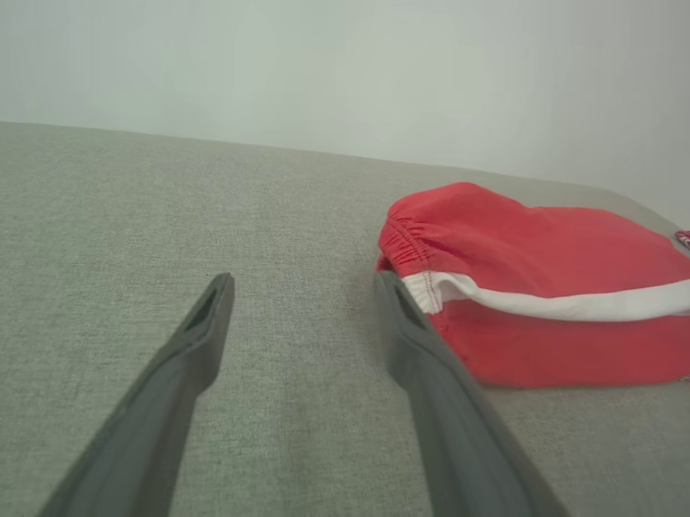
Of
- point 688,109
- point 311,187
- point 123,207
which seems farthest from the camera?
point 688,109

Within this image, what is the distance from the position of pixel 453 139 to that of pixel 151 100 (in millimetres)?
531

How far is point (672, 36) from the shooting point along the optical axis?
26.71 inches

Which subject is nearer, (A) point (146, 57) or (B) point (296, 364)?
(B) point (296, 364)

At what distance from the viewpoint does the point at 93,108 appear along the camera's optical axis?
49.6cm

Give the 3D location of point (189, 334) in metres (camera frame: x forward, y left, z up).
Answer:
(0.080, 0.037, -0.018)

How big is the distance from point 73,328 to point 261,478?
4.72 inches

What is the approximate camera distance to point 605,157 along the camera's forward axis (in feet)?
2.642

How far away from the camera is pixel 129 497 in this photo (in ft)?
0.157

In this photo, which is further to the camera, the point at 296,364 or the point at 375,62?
the point at 375,62

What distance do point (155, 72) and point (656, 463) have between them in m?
0.671

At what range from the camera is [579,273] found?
0.754 ft

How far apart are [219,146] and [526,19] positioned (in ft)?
1.792

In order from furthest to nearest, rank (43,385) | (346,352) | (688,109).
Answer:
(688,109)
(346,352)
(43,385)

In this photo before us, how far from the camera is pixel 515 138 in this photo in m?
0.725

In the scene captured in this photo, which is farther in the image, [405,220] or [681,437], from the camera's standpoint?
[681,437]

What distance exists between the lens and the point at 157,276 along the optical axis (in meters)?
0.196

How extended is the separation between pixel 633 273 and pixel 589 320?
62mm

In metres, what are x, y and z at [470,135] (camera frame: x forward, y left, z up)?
(0.696, -0.233, 0.230)

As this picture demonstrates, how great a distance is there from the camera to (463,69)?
2.037 ft

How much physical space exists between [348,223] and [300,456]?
0.610 ft

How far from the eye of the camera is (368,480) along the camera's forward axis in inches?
5.97

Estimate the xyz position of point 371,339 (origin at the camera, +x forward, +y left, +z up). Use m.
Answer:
(0.205, -0.015, -0.047)
